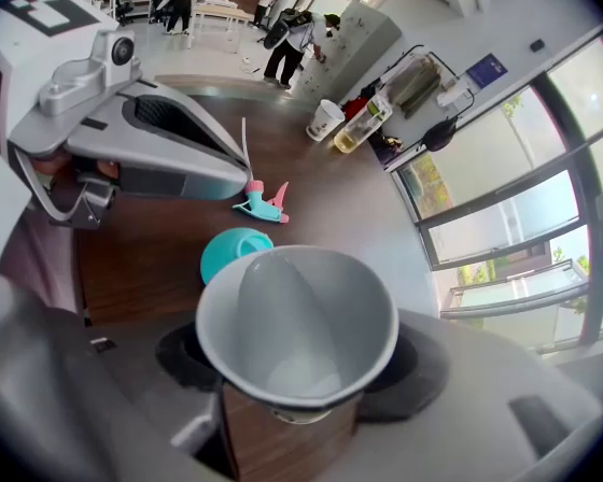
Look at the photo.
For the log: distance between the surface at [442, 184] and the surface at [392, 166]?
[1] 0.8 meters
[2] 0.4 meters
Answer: 1
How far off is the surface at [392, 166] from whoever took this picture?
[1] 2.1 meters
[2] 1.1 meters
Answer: 1
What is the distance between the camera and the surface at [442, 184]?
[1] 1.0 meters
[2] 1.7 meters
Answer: 2
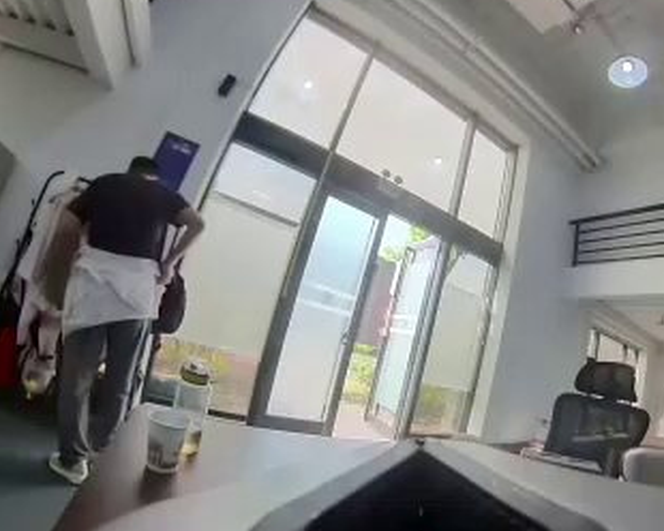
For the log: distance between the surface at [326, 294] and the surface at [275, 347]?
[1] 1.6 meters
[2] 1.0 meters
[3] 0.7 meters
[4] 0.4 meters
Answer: 3
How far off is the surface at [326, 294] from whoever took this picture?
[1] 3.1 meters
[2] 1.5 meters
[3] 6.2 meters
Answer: 1
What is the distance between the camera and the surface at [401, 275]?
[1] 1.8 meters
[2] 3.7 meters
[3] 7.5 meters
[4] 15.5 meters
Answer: 2
